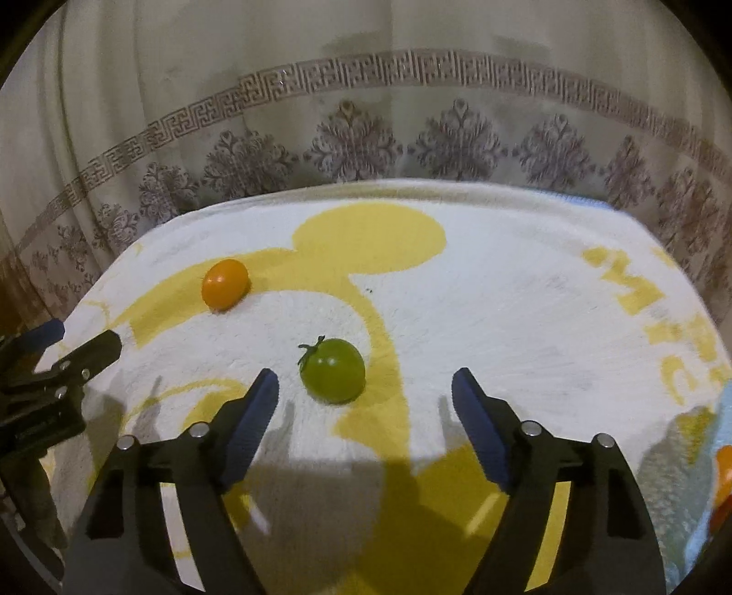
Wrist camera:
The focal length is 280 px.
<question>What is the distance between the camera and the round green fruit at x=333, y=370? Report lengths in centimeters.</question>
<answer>13.5 centimeters</answer>
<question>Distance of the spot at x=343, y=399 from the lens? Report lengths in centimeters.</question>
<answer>14.1 centimeters</answer>
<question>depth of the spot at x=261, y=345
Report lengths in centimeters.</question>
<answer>18.2 centimeters</answer>
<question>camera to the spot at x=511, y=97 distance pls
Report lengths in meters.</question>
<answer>0.267 meters</answer>
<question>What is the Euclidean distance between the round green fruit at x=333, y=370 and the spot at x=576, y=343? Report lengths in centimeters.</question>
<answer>15.4 centimeters</answer>
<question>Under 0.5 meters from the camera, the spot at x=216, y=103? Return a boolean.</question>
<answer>true</answer>
